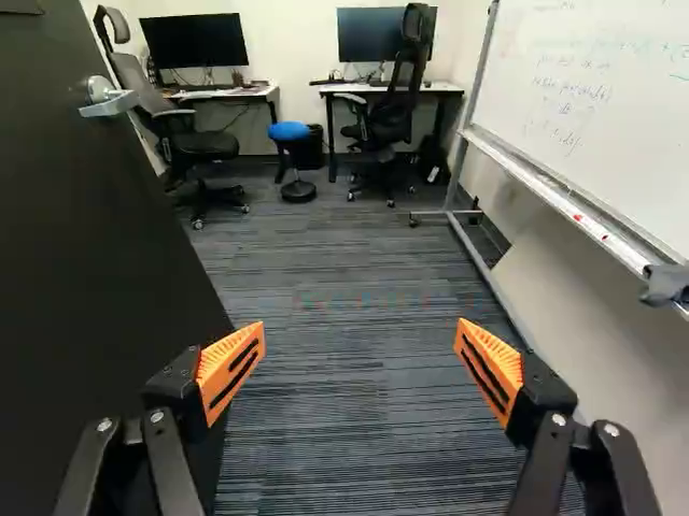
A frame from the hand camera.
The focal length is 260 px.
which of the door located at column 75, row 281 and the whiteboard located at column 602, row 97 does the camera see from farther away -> whiteboard
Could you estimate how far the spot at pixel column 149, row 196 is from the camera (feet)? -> 2.1
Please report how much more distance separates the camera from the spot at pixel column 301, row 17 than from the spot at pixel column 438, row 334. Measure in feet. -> 3.2
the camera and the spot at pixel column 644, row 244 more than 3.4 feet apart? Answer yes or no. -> no
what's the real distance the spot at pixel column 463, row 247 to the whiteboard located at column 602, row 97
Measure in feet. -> 3.5
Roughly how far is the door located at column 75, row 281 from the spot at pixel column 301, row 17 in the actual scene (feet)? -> 9.3
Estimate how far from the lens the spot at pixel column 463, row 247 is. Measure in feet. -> 5.7
